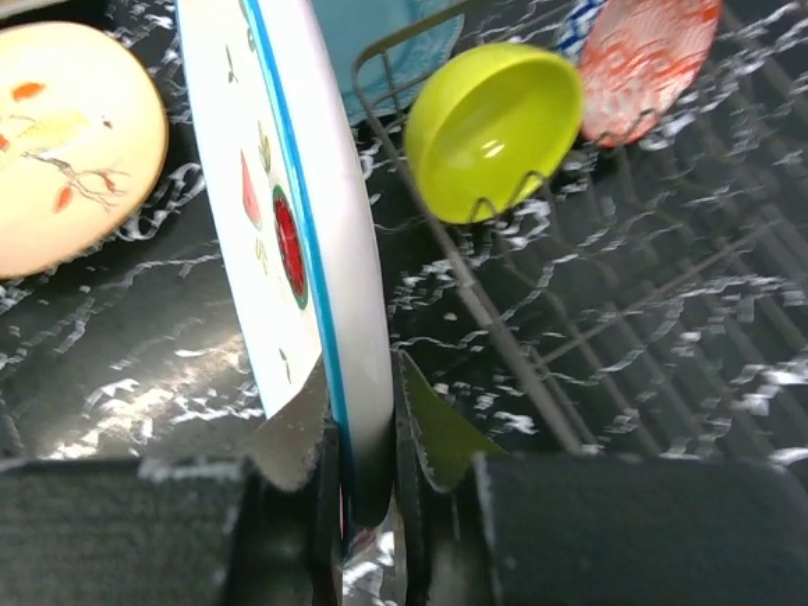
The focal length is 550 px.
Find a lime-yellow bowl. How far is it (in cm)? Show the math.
Position in the image: (492, 127)
Opposite edges: (411, 168), (582, 82)
Size in pixels = sqrt((582 - 411)^2 + (168 - 82)^2) = 191 px
Real size: about 10.9 cm
Depth = focal length * real size / size in pixels = 550 * 10.9 / 191 = 31.4 cm
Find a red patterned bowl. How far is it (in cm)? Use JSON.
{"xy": [651, 38], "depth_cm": 34.4}
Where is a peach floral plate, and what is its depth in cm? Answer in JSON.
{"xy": [46, 117], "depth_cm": 41.4}
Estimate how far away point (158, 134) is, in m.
0.388
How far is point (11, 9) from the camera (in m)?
0.417
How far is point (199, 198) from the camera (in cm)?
40.2
